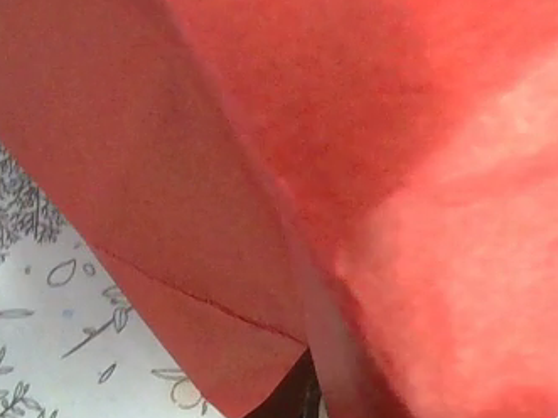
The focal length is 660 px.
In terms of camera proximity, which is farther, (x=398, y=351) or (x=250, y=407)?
(x=250, y=407)

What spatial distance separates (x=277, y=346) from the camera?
139mm

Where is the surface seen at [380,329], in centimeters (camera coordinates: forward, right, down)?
(7.0, 1.1, 1.3)

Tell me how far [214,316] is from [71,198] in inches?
1.80

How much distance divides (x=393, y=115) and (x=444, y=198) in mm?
10

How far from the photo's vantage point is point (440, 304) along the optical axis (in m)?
0.069

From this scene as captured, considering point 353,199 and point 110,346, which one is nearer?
point 353,199

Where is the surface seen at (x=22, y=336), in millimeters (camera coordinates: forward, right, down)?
(165, -62, 31)

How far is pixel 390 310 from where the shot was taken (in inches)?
2.75

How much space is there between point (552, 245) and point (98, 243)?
0.126 meters

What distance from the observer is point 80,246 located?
177 millimetres

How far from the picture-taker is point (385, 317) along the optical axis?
0.070m

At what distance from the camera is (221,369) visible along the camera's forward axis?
0.159 meters

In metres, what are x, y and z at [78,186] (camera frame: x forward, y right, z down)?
(0.157, -0.045, -0.005)

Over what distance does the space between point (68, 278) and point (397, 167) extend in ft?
0.407

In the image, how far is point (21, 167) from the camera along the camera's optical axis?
17.9cm

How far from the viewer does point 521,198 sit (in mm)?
68

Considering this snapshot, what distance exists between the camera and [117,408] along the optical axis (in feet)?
0.542

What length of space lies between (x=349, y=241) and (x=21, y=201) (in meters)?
0.128

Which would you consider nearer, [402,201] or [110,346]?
[402,201]
